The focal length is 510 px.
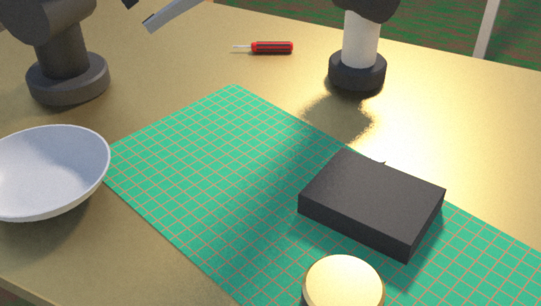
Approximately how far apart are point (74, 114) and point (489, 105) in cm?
66.8

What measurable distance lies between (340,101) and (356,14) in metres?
0.139

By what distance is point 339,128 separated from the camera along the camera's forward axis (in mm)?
789

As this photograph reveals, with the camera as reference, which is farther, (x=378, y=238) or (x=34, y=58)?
(x=34, y=58)

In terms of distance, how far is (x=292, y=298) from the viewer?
551mm

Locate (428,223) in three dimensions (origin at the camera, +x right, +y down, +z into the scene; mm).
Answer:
(186, 83, 607)

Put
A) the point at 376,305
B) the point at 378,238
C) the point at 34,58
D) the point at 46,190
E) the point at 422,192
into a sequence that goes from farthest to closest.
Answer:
1. the point at 34,58
2. the point at 46,190
3. the point at 422,192
4. the point at 378,238
5. the point at 376,305

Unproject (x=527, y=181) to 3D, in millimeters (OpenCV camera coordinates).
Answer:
(347, 38, 695)

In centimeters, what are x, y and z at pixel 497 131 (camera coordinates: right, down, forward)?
(34.6, -3.3, 78.3)

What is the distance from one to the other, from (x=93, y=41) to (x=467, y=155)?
0.722 m

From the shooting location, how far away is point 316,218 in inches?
24.86

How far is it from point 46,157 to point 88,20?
1.534ft

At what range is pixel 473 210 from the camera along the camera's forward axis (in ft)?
2.143

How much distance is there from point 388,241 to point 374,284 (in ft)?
0.233

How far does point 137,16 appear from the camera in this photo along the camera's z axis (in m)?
1.099

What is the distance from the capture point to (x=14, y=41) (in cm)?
101.0

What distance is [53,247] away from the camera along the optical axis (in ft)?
1.996

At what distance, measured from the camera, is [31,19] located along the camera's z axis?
0.746 m

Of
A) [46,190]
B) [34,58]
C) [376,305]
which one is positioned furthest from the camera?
[34,58]

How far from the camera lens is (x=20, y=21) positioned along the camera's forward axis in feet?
2.483

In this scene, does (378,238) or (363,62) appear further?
(363,62)

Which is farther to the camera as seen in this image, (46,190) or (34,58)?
(34,58)

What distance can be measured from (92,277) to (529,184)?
567 millimetres
